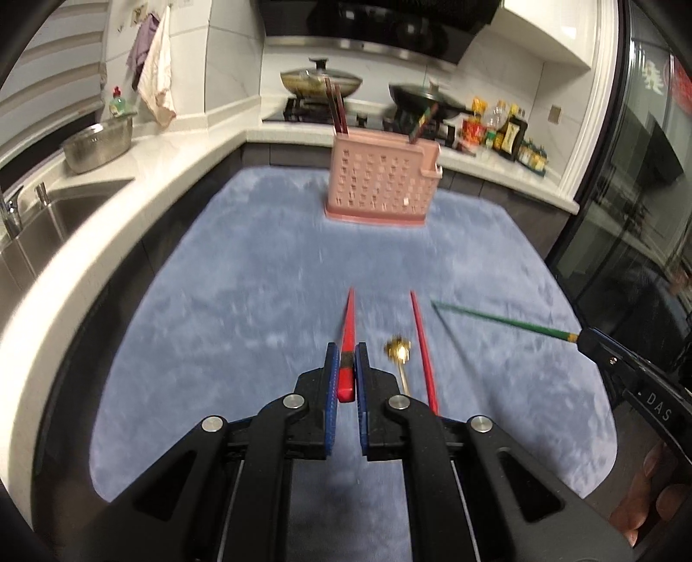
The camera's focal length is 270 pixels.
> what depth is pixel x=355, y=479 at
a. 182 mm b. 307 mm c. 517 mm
a
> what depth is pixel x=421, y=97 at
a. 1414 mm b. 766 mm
b
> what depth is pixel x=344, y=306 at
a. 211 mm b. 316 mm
b
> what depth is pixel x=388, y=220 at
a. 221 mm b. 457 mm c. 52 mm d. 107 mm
b
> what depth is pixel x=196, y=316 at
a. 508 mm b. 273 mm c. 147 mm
b
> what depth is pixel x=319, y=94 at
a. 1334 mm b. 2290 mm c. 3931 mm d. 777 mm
d
